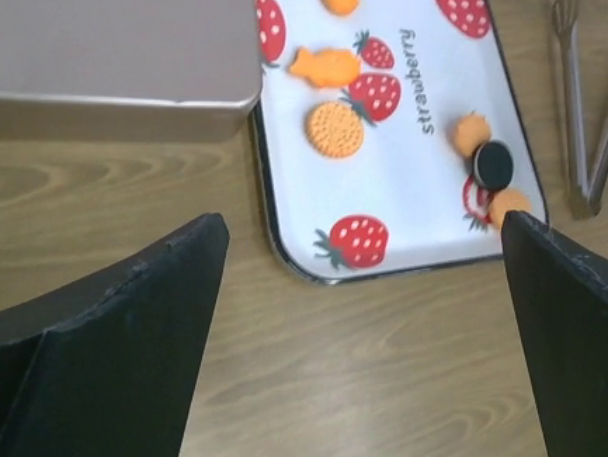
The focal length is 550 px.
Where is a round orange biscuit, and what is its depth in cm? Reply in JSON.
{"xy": [333, 127], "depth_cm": 44.6}
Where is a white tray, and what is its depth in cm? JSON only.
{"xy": [412, 201], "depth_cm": 46.8}
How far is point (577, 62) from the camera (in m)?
0.64
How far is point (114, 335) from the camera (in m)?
0.09
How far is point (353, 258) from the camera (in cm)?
42.5
